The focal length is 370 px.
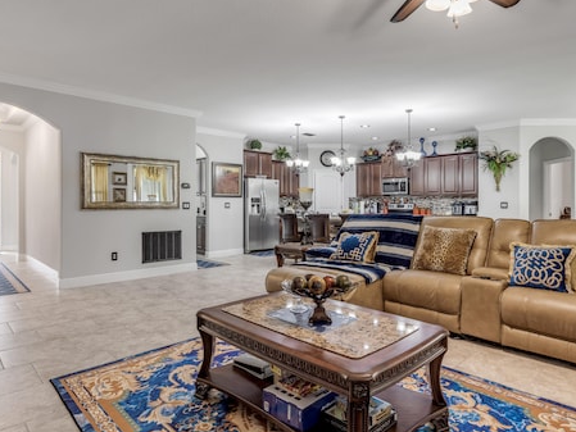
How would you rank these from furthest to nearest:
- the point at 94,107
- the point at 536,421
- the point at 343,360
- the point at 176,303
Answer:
the point at 94,107 > the point at 176,303 > the point at 536,421 > the point at 343,360

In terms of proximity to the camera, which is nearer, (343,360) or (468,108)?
(343,360)

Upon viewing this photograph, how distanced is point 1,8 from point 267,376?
10.9 feet

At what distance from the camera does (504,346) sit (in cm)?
279

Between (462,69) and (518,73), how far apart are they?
2.38 feet

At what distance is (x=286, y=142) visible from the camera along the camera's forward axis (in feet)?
29.9

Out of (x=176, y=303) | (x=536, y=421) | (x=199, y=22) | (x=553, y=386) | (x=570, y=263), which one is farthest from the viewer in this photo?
(x=176, y=303)

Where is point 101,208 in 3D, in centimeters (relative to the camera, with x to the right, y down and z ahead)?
(-254, -12, 543)

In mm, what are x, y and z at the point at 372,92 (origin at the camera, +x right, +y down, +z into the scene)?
(1151, -1655, 4872)

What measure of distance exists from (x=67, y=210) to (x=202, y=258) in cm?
296

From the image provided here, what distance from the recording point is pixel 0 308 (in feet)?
14.3

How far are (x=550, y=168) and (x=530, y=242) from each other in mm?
6173

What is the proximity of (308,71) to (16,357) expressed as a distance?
365 cm

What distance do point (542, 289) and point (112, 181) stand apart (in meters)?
5.32

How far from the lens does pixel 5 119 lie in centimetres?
713

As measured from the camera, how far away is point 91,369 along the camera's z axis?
106 inches

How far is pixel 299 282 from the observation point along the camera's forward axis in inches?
80.4

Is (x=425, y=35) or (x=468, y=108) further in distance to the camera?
(x=468, y=108)

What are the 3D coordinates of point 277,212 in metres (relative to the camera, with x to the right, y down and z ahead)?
(-0.20, -0.10, 8.83)

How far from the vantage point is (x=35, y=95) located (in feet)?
16.0

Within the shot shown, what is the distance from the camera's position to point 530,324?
2540 mm

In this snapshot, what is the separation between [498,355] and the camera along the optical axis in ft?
8.84
